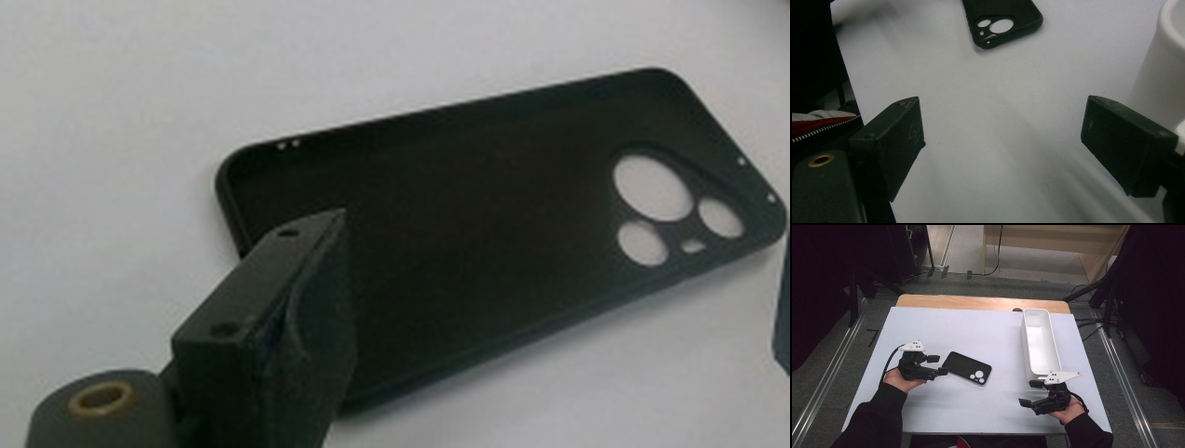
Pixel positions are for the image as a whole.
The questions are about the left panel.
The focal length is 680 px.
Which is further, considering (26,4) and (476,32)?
(476,32)

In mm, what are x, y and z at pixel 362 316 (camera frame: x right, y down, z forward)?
(-8, 23, 174)

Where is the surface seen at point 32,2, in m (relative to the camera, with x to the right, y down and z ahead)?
(-0.105, -0.065, 0.217)

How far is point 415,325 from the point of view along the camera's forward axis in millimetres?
174

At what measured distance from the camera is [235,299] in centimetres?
7.9

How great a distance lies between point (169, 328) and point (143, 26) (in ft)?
0.334

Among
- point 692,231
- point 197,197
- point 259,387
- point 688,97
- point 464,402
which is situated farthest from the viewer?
point 688,97

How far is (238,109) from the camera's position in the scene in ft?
0.677

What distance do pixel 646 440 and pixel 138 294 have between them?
132 mm

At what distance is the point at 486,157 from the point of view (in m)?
0.210

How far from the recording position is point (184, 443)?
0.229ft

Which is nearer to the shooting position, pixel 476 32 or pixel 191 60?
pixel 191 60

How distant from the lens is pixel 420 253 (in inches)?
7.35

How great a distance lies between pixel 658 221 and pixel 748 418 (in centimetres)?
6.6

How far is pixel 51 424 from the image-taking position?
0.069m

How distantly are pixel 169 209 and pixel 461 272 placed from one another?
7.8cm

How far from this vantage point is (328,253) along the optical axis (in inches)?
3.79
